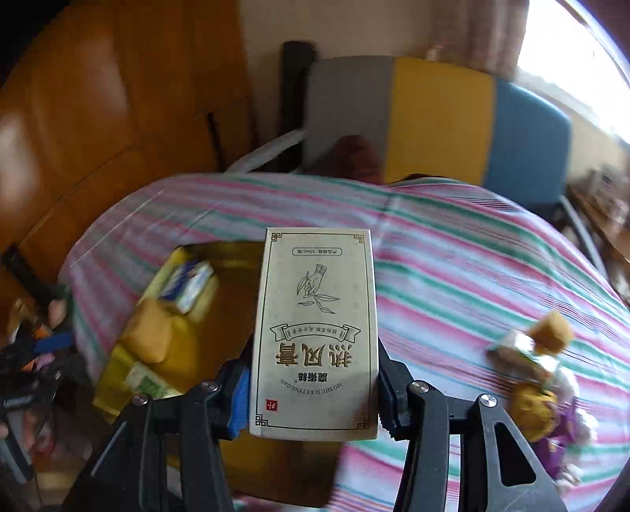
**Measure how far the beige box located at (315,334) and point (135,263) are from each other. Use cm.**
47.9

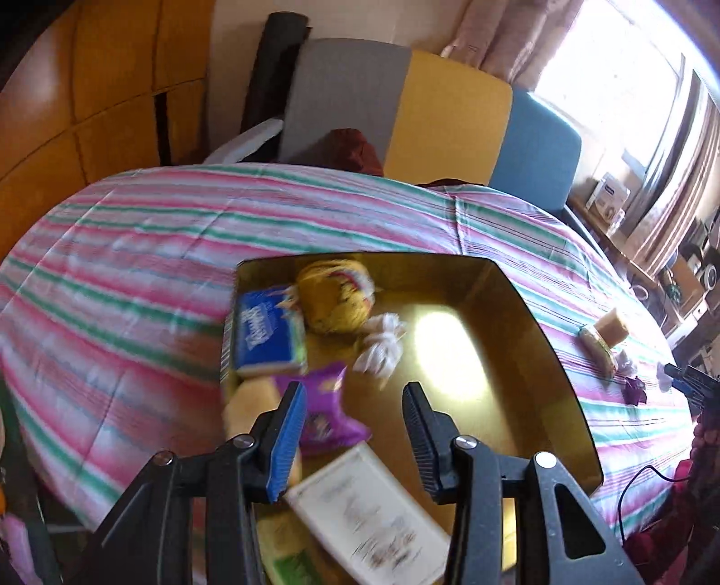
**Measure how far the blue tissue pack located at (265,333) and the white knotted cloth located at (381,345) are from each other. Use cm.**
9.0

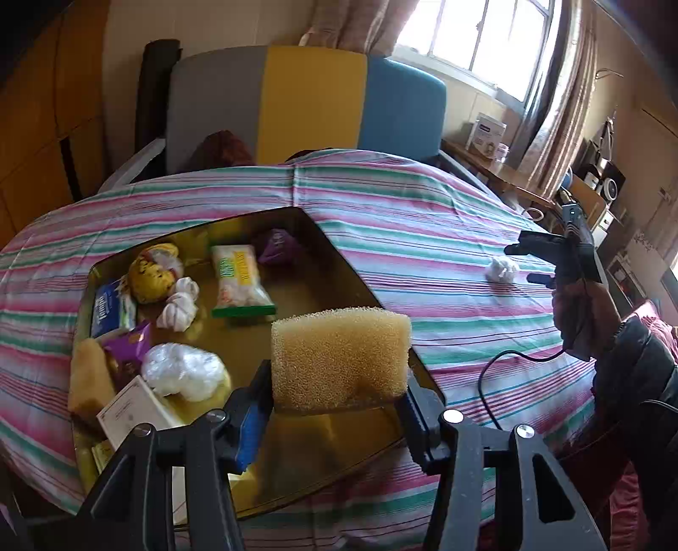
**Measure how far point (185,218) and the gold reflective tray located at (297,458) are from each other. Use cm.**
36.8

